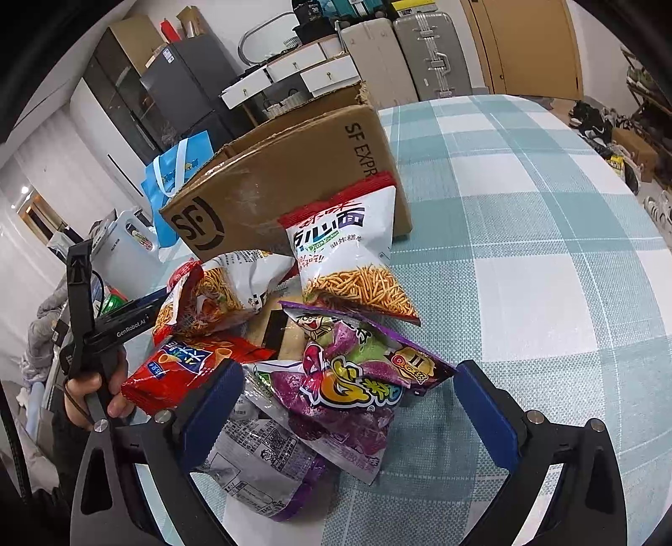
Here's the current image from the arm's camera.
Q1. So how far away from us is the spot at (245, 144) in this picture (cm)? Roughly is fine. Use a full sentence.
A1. Along the camera's viewing axis, the spot at (245, 144) is 27 cm out.

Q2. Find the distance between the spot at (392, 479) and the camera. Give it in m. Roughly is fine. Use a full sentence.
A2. The spot at (392, 479) has a depth from the camera of 0.11 m.

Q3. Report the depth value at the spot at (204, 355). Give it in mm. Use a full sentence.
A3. The spot at (204, 355) has a depth from the camera of 140 mm.

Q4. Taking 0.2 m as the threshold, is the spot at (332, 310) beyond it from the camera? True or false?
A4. false

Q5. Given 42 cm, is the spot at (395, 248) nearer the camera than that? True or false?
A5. true

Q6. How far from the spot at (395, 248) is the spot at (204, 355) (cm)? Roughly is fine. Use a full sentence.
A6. The actual distance between the spot at (204, 355) and the spot at (395, 248) is close to 16 cm.

